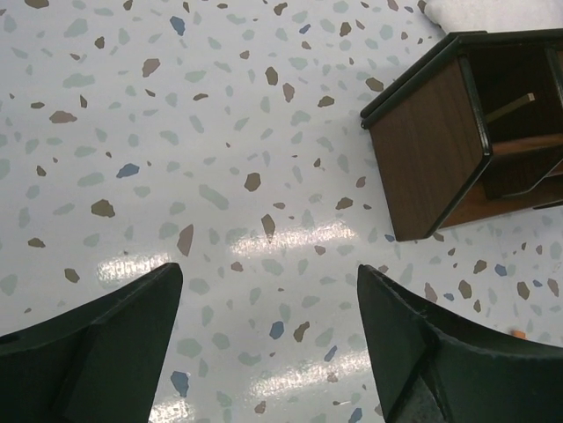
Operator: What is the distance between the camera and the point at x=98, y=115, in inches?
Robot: 11.9 inches.
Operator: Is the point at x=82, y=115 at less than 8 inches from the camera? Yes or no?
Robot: No.
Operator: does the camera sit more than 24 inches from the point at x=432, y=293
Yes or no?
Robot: No.
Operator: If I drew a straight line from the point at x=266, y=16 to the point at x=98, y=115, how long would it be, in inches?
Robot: 7.7 inches.
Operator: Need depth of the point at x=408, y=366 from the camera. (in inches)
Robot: 3.5 inches.
